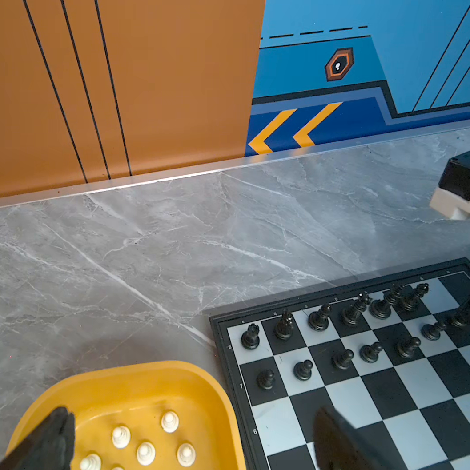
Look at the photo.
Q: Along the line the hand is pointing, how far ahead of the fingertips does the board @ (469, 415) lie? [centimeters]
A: Roughly 10.8 centimeters
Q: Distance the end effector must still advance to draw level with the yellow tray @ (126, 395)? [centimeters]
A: Roughly 12.3 centimeters
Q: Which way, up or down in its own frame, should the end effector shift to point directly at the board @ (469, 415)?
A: Down
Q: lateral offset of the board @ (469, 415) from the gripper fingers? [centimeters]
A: Right 24.1 centimeters
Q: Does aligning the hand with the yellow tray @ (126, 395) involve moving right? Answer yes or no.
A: No
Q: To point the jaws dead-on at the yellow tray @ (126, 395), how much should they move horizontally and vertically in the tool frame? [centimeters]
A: Left 5.8 centimeters / down 13.7 centimeters
